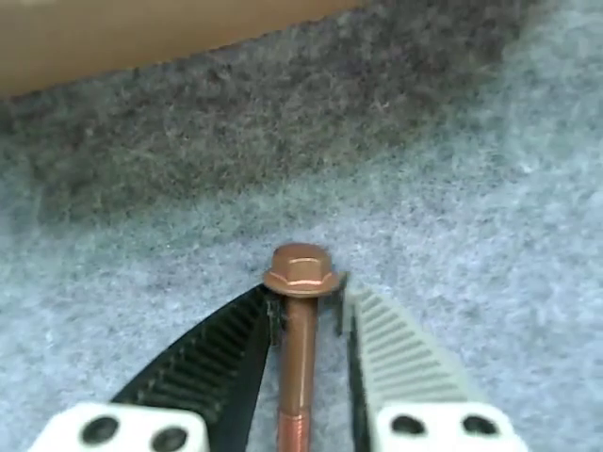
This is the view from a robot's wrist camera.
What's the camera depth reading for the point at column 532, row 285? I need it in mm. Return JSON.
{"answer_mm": 117}
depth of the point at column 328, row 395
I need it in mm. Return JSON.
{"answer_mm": 122}
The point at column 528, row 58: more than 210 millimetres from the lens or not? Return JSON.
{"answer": false}
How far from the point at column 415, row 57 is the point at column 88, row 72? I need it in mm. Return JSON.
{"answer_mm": 77}
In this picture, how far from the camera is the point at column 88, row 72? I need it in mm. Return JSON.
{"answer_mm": 99}
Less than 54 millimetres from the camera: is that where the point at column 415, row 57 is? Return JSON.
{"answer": false}
